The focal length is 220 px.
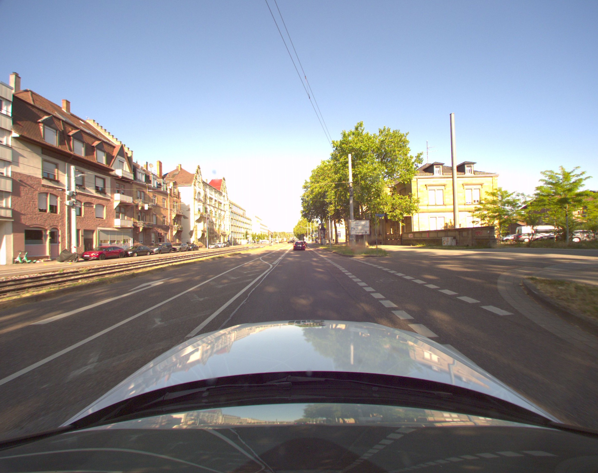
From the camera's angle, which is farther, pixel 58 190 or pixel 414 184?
pixel 414 184

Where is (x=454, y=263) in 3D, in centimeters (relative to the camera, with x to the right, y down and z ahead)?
(689, 126, 1018)

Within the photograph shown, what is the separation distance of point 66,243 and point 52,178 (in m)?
7.27

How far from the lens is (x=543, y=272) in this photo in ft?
23.0

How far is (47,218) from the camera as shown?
23.4 meters

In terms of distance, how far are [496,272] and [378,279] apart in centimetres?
390

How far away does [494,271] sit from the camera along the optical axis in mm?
7557

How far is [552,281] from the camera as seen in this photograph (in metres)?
5.54

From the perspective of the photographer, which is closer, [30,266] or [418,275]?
[418,275]

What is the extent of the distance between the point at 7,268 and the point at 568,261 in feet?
117

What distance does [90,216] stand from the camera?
92.5 ft

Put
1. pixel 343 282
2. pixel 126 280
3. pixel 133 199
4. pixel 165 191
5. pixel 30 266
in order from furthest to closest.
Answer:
pixel 165 191
pixel 133 199
pixel 30 266
pixel 126 280
pixel 343 282

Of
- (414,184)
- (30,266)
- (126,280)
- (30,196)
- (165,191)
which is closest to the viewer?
(126,280)

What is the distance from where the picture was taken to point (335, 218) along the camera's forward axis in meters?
50.3

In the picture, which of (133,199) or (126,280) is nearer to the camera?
(126,280)

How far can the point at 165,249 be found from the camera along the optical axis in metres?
35.8

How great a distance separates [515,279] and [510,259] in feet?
16.8

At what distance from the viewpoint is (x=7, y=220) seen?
1987cm

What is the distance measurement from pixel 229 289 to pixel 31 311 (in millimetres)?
4191

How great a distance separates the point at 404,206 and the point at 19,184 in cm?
3900

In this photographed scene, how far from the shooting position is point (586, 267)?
7.33m

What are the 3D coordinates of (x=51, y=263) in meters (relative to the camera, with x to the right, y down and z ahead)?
(-24.13, 2.72, 21.43)

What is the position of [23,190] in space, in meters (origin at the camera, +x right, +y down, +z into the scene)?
(-26.74, -4.23, 21.39)
